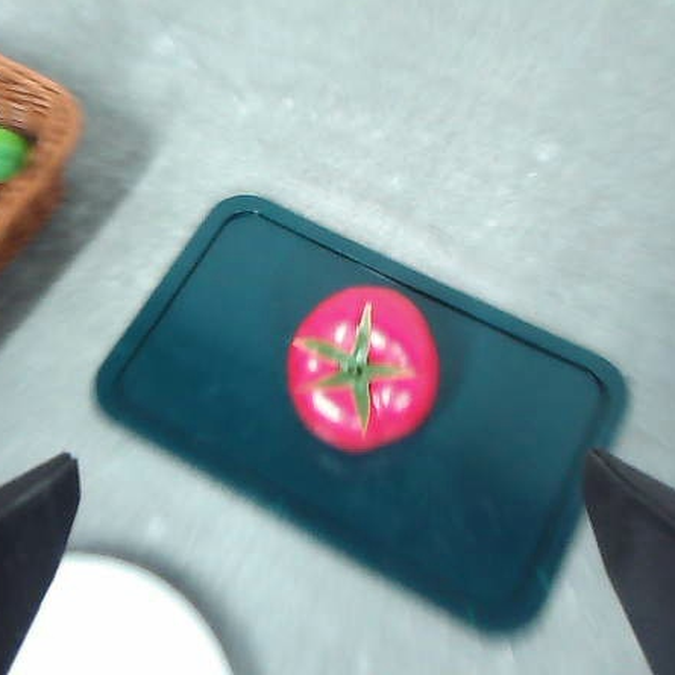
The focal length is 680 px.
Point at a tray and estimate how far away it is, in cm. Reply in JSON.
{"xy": [205, 357], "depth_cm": 39.1}
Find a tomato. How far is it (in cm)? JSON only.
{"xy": [363, 367], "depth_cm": 31.4}
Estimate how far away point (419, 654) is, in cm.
33.4
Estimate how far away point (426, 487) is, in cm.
35.9
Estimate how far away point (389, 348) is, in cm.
31.8
